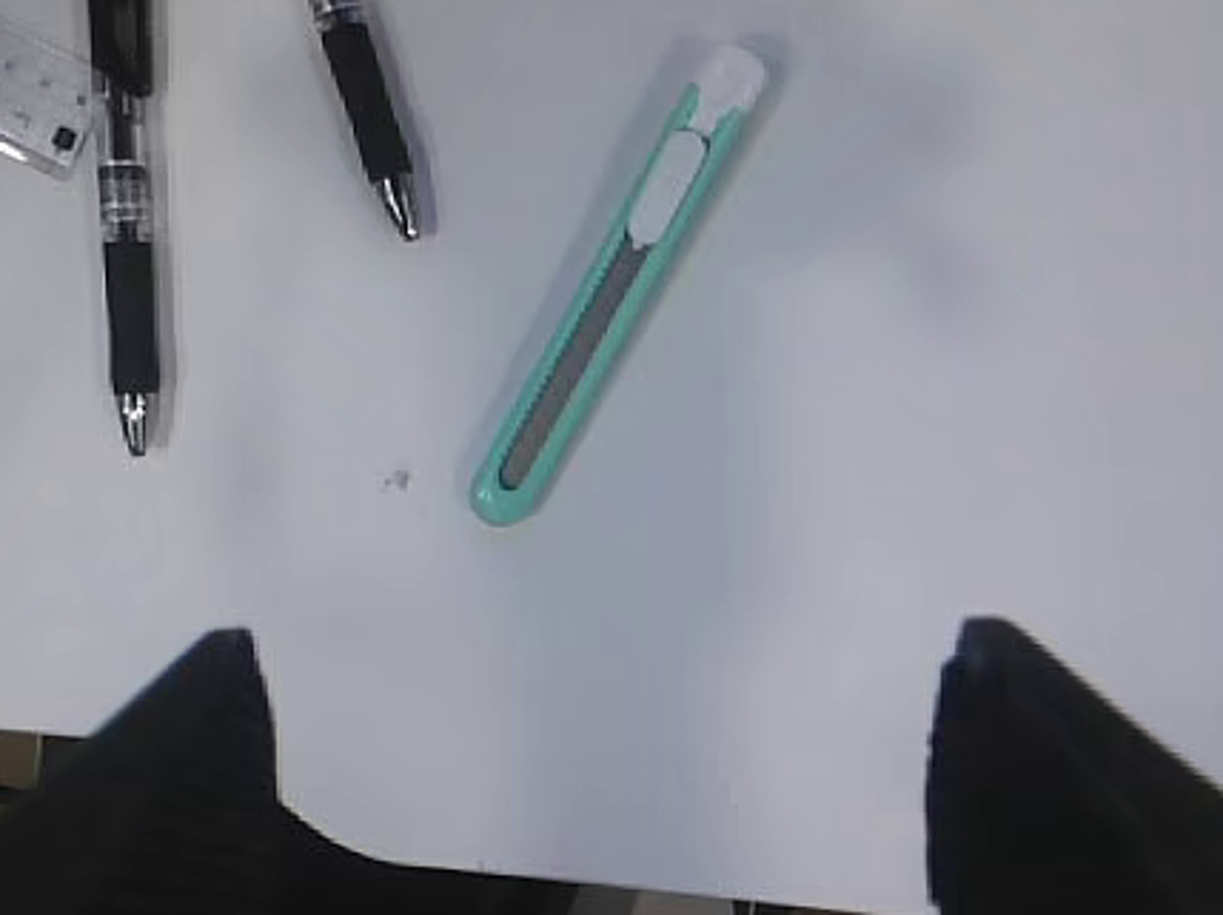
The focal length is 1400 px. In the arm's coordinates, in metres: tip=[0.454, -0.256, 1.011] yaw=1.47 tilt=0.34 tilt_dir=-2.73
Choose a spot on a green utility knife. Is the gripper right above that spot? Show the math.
Green utility knife: pixel (622, 283)
Going straight down, the gripper lands at: (735, 359)
Offset right in the image ~ -0.027 m
Offset up in the image ~ 0.019 m
Image right, in the arm's axes = (cos(yaw), sin(yaw)) = (cos(1.47), sin(1.47)) = (0.101, 0.995)
Image up, in the arm's axes = (-sin(yaw), cos(yaw)) = (-0.995, 0.101)
Move = offset right * image right + offset up * image up = -0.027 * (0.101, 0.995) + 0.019 * (-0.995, 0.101) = (-0.022, -0.025) m
Goal = tip + move = (0.454, -0.256) + (-0.022, -0.025) = (0.432, -0.281) m
Length of the move = sqrt((-0.022)**2 + (-0.025)**2) = 0.033 m
Lined up (within 0.02 m)? 0.033 >= 0.02, so no
